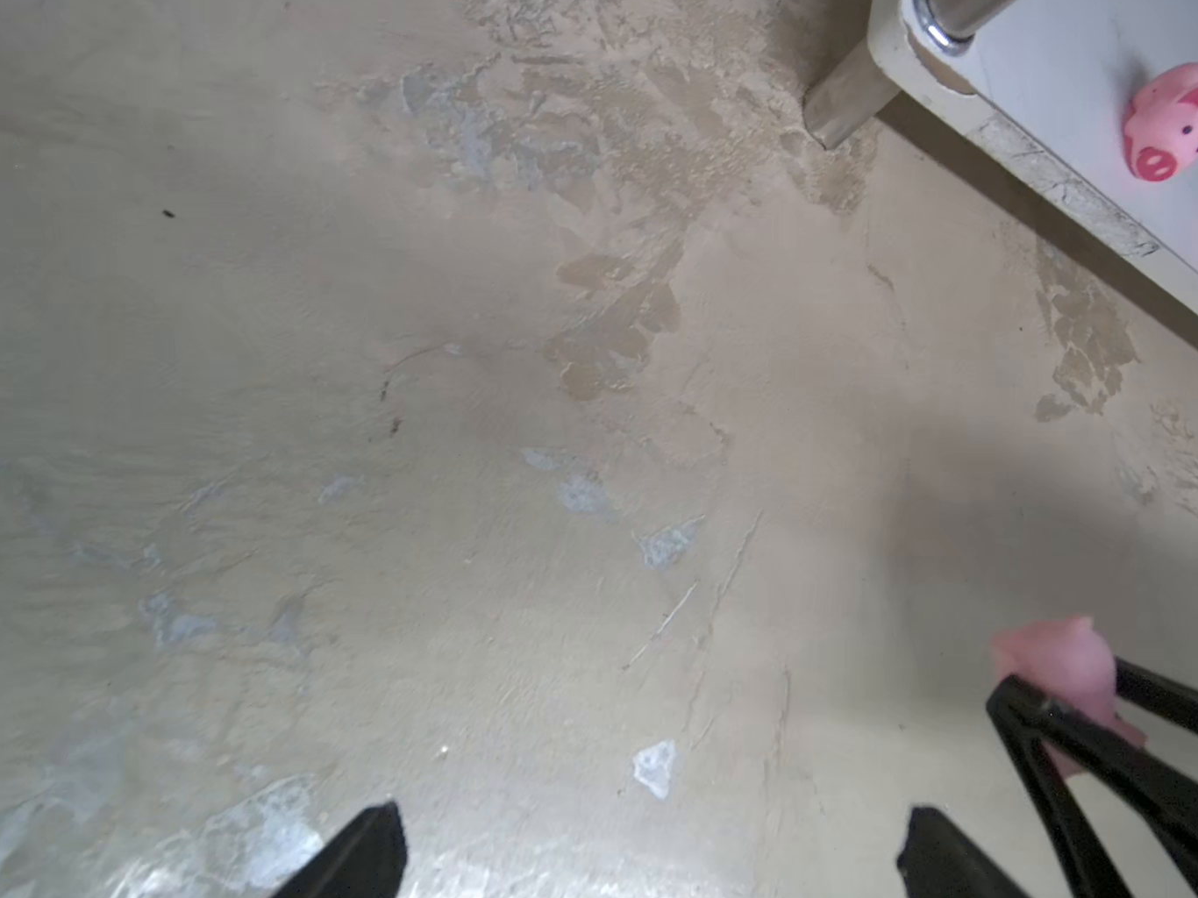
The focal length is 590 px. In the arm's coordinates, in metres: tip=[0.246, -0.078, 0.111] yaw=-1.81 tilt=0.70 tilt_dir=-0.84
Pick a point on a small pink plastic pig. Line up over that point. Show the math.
Small pink plastic pig: pixel (1174, 130)
Spot straight below the gripper: (506, 650)
Offset right in the image: about 0.257 m
Offset up in the image: about 0.186 m
Image right, in the arm's axes = (cos(yaw), sin(yaw)) = (cos(-1.81), sin(-1.81)) = (-0.237, -0.972)
Image up, in the arm's axes = (-sin(yaw), cos(yaw)) = (0.972, -0.237)
Move = offset right * image right + offset up * image up = 0.257 * (-0.237, -0.972) + 0.186 * (0.972, -0.237) = (0.120, -0.294) m
New position = tip + move = (0.246, -0.078) + (0.120, -0.294) = (0.366, -0.372) m
Distance to move = sqrt(0.120^2 + (-0.294)^2) = 0.318 m
Already lined up (within 0.02 m)? 0.318 >= 0.02, so no
